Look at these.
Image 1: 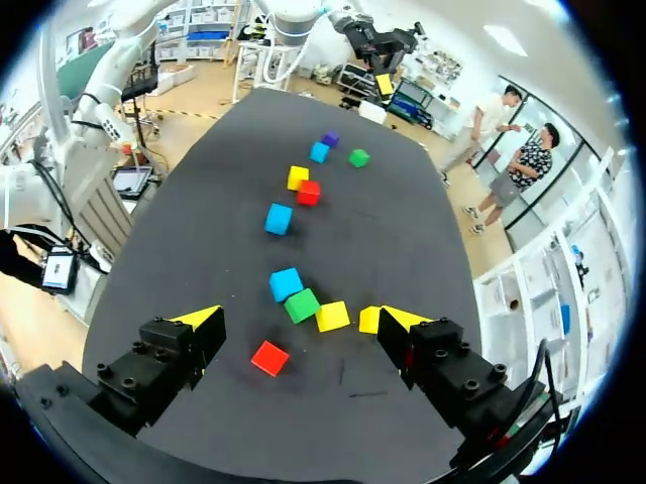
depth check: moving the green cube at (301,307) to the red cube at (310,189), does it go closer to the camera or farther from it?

Farther

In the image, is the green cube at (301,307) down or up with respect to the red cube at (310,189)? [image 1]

Down

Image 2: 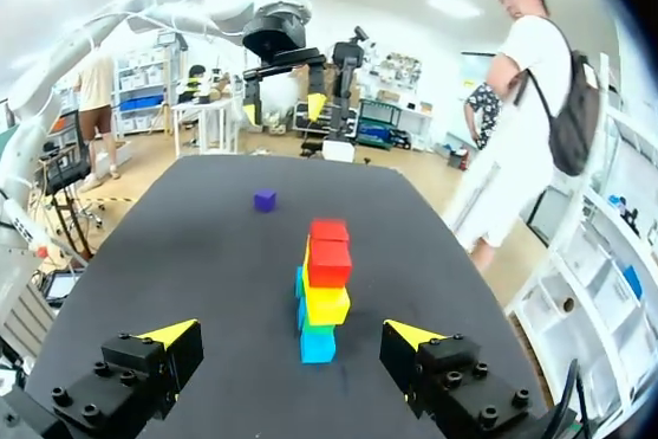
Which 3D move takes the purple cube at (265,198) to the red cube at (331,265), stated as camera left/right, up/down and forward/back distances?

Right: 8.8 centimetres, then down: 9.3 centimetres, then back: 25.4 centimetres

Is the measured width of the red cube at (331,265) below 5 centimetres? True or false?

True

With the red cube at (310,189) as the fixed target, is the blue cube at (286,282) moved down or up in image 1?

Up

